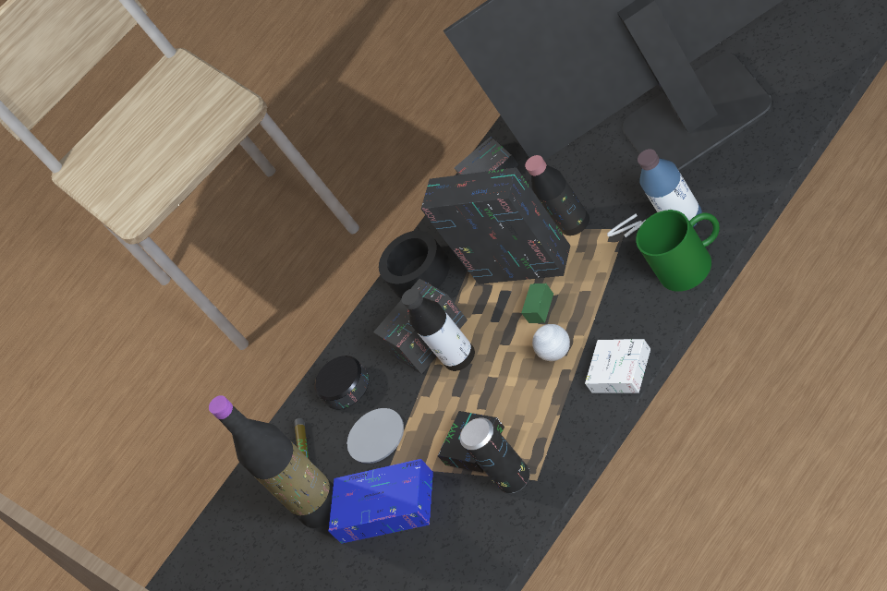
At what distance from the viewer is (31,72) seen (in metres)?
4.351

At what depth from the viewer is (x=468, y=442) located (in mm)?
2747

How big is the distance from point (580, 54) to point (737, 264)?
0.397 m

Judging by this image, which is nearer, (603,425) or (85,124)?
(603,425)

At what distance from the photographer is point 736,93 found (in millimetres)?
3079

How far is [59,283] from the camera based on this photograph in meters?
5.002

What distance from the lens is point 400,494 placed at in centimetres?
287.6

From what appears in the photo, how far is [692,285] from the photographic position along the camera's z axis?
289.8cm

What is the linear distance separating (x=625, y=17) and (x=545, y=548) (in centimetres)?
80.0

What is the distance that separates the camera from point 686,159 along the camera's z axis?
3.047 metres

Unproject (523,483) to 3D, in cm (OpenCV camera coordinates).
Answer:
(11.7, 27.4, 282.0)

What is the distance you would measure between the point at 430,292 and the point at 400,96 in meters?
1.833

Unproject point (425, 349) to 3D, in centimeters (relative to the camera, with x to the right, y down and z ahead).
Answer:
(-2.8, 8.5, 303.9)

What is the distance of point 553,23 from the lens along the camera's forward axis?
9.455ft

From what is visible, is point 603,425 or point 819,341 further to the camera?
point 819,341

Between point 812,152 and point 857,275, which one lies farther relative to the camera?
point 857,275

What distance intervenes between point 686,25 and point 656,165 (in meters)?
0.243
